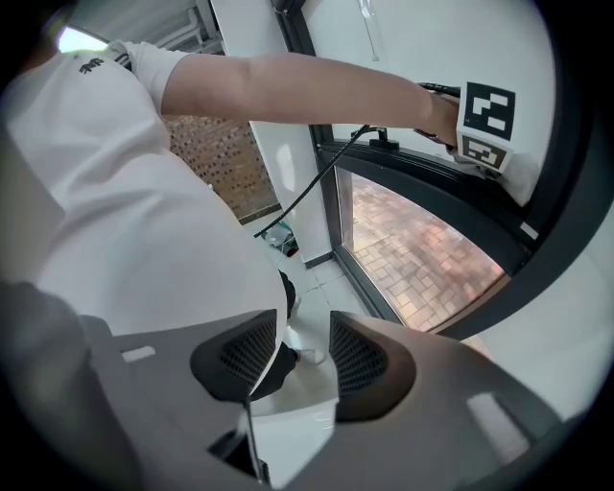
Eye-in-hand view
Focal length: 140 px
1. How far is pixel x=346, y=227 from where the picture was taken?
1.029 metres, roughly.
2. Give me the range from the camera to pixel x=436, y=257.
Looks like 1.006 metres.
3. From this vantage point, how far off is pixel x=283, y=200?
I'd estimate 0.785 metres.
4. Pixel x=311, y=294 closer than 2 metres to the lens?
yes
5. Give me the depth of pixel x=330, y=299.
Depth: 0.965 metres.
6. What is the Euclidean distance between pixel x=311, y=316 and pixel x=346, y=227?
Straight line: 0.672 metres.
